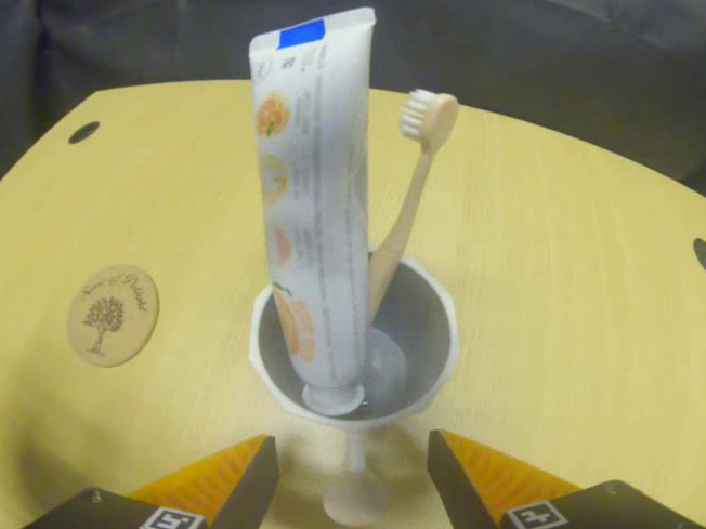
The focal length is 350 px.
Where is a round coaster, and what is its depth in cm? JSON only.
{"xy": [114, 314], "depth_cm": 22.4}
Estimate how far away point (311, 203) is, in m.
0.10
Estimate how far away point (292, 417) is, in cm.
20.1
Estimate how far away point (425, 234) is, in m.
0.27
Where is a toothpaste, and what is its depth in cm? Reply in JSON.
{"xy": [311, 56], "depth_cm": 8.4}
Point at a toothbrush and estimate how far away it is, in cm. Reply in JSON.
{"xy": [431, 108], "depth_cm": 10.0}
